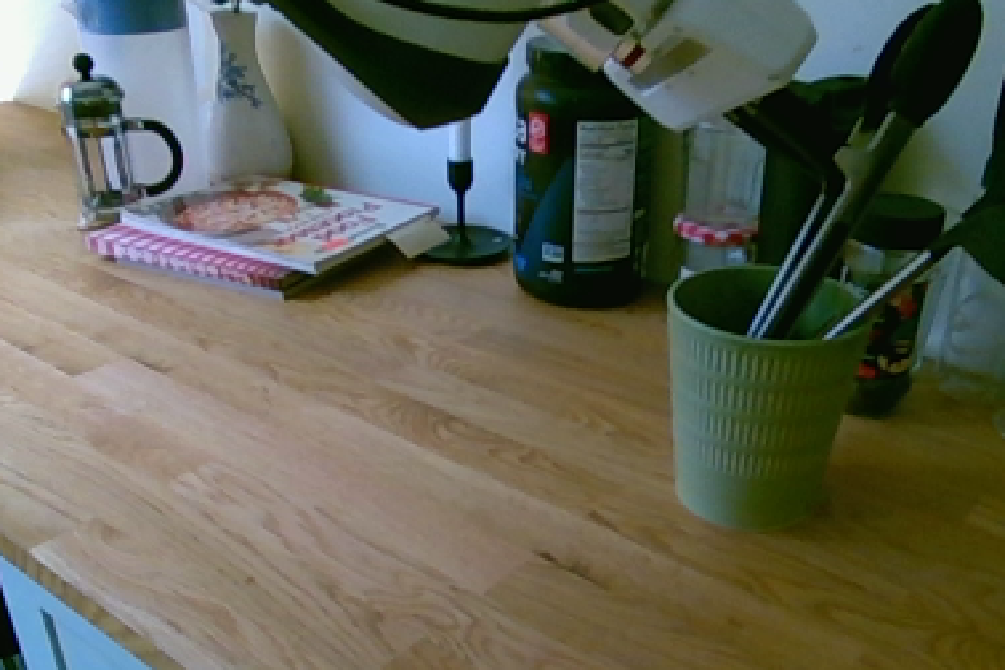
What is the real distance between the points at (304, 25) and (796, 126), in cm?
30.5
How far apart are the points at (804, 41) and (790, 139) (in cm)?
9.3
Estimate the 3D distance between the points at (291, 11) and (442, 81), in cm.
7.9
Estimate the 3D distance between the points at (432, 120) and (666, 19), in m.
0.133
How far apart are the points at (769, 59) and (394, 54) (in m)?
0.193
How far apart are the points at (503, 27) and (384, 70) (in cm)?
6.4
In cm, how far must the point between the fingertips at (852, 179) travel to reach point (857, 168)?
1.0
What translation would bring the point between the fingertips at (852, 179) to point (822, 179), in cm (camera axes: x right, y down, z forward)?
-1.9, 0.0, 0.0
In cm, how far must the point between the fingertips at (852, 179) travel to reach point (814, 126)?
4.7
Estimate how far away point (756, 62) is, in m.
0.536
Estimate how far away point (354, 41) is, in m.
0.489
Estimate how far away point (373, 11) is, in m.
0.486
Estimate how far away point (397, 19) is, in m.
0.491
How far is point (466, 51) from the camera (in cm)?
50.8
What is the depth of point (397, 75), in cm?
50.1
